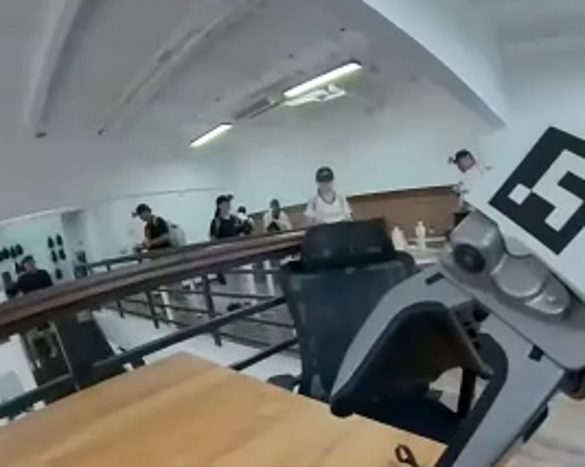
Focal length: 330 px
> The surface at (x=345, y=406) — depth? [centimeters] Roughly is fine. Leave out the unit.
17
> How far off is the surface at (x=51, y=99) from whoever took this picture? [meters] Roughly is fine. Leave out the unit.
4.09
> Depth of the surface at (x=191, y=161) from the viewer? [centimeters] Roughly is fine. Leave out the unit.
637
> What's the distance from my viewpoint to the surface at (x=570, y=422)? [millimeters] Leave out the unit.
1143
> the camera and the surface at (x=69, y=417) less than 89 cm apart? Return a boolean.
True
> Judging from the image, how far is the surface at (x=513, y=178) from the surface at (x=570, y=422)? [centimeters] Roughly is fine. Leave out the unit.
186
